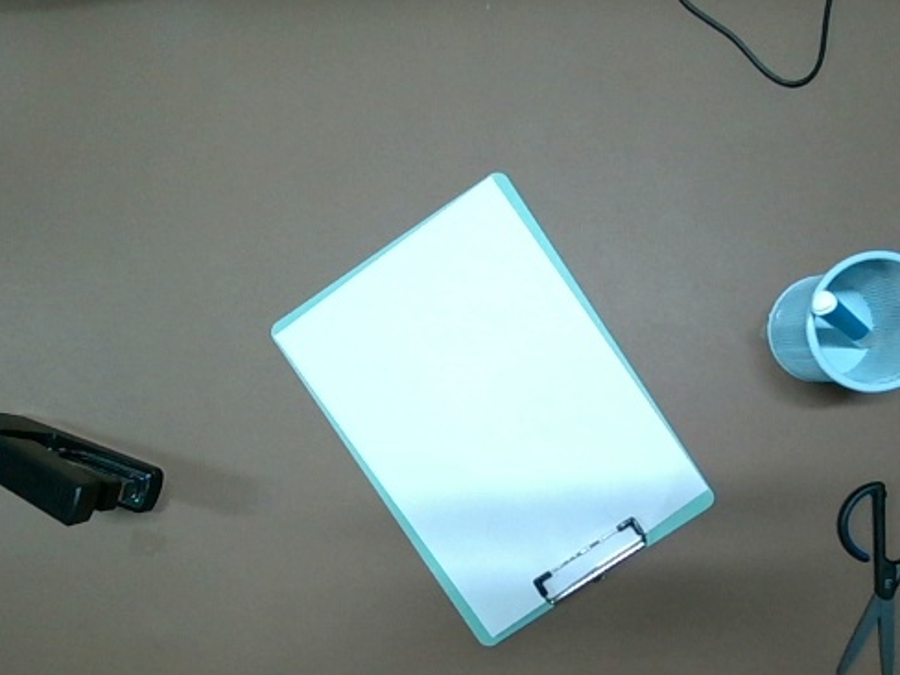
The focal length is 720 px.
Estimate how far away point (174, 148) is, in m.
0.55
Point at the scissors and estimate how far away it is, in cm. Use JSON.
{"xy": [886, 583], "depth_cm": 55.7}
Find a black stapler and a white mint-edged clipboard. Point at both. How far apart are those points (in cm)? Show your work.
Black stapler: pixel (63, 471), depth ≈ 49.6 cm
White mint-edged clipboard: pixel (491, 401), depth ≈ 56.0 cm
Offset across the image ≈ 30.0 cm
Depth offset = 56.0 − 49.6 = 6.4 cm
Distance = √(offset across the image² + depth offset²) = √(30.0² + 6.4²) = 30.7 cm
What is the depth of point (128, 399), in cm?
57.1
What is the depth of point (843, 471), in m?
0.56
